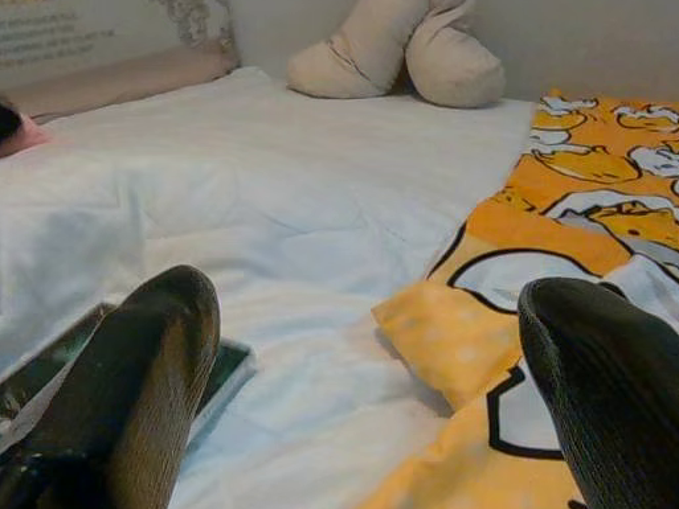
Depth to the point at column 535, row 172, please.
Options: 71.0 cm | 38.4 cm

71.0 cm

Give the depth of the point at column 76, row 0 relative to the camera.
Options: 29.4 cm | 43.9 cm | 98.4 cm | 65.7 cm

98.4 cm

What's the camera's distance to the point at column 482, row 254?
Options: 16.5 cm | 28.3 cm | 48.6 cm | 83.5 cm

48.6 cm

